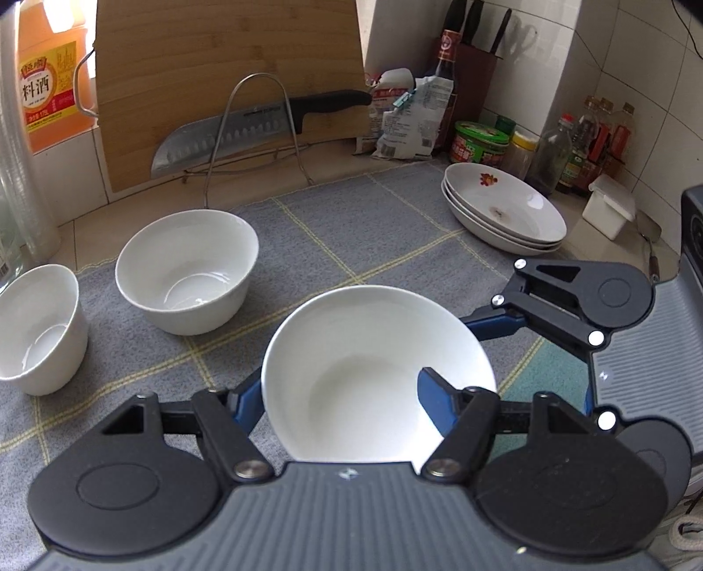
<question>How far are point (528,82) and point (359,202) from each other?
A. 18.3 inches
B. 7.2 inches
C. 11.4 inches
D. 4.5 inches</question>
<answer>A</answer>
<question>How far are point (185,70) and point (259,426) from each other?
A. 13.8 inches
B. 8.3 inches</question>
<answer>A</answer>
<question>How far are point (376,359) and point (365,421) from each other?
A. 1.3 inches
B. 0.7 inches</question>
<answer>A</answer>
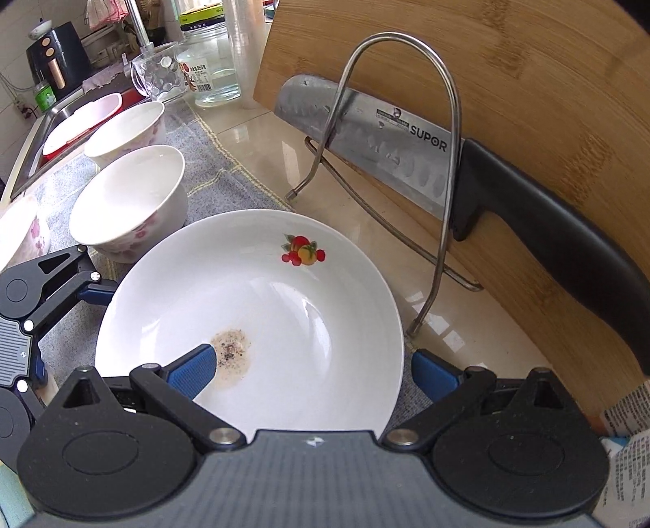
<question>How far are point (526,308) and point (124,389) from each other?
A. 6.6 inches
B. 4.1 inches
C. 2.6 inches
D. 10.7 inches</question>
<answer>A</answer>
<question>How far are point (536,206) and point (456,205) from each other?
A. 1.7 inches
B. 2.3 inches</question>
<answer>A</answer>
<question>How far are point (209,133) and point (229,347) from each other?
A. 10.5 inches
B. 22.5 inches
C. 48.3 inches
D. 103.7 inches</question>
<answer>A</answer>
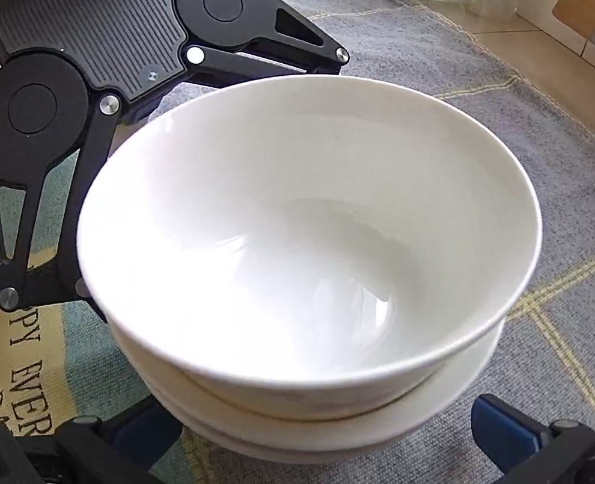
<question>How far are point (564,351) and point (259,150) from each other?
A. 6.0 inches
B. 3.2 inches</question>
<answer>A</answer>
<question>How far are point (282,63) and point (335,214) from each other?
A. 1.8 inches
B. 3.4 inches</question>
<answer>B</answer>
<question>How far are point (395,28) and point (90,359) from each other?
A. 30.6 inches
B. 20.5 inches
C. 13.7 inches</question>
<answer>C</answer>
